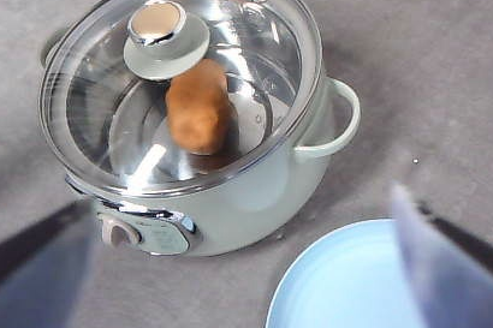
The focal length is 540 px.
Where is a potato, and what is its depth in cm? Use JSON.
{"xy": [200, 108], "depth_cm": 46.5}
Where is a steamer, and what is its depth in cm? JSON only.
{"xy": [215, 185], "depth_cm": 39.1}
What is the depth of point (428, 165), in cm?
50.8
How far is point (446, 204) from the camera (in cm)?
48.3
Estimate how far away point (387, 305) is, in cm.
43.7
